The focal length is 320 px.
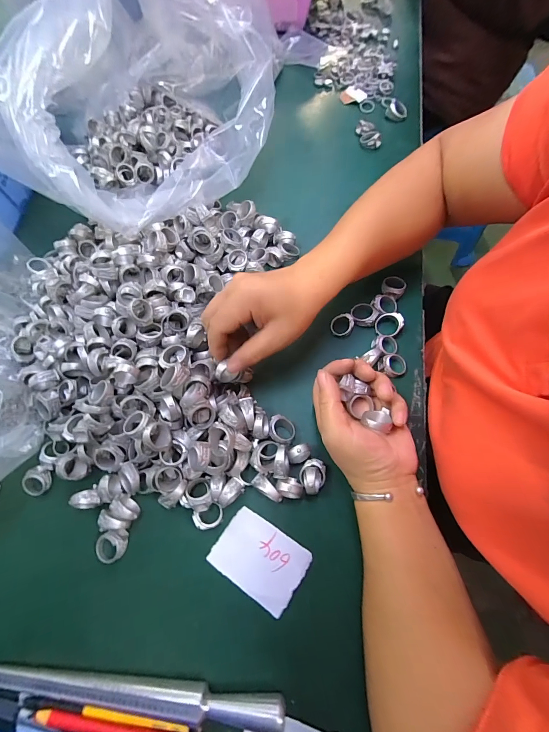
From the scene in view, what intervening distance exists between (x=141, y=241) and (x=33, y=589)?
13.94 inches

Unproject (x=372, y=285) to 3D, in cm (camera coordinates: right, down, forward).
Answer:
(11.9, -9.8, 39.2)

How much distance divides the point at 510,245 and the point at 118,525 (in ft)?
1.269

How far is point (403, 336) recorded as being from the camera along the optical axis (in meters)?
0.358

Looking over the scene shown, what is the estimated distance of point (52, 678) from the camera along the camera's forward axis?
0.248m

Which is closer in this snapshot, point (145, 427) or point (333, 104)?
point (145, 427)

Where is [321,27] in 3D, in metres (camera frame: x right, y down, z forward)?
(0.082, -0.585, 0.557)

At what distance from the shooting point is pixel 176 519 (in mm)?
299

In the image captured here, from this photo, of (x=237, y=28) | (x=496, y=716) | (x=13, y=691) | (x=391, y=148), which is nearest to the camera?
(x=496, y=716)

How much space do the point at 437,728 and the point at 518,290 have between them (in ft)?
0.901

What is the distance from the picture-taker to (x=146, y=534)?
0.292 m

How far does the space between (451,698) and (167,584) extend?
0.216 meters

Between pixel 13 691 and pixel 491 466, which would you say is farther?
pixel 13 691

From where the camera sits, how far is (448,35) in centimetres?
61.5

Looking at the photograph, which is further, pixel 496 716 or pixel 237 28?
pixel 237 28

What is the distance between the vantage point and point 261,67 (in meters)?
0.362

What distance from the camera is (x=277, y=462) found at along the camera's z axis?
0.956 ft

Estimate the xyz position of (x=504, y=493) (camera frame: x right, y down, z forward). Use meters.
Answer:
(0.143, 0.079, 0.201)

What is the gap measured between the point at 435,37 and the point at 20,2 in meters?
0.689

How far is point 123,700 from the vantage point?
9.23 inches

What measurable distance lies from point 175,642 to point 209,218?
0.406m

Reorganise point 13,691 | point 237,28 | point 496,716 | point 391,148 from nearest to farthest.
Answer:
point 496,716 < point 13,691 < point 237,28 < point 391,148

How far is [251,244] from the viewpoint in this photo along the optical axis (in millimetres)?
389
